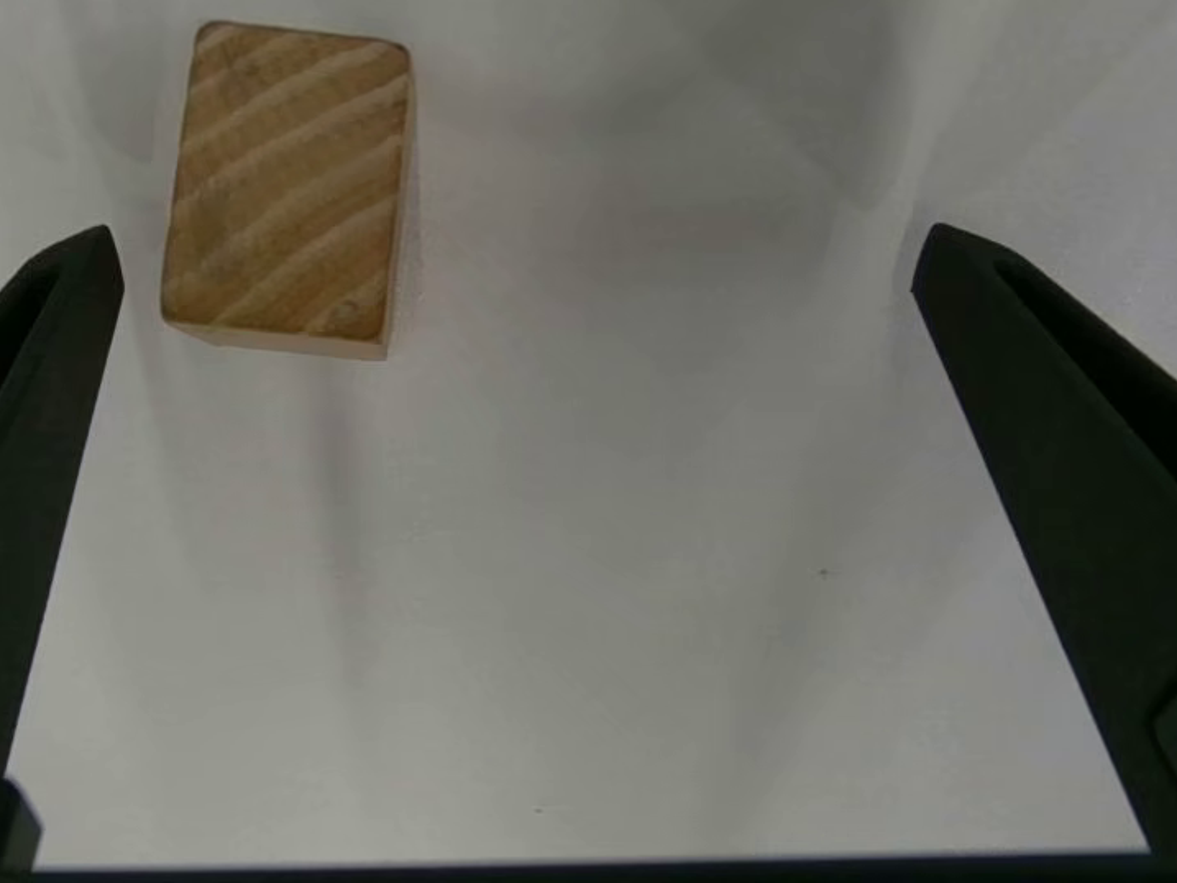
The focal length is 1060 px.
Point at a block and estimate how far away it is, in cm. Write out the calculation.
Location: (288, 186)
Opposite edges: (270, 346), (310, 32)
Size in pixels = sqrt((310 - 270)^2 + (346 - 32)^2) = 317 px
True size: about 3.6 cm
Distance = focal length * true size / size in pixels = 1060 * 3.6 / 317 = 12.0 cm
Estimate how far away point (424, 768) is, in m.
0.222
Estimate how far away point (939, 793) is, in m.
0.217
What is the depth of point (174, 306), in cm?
11.8
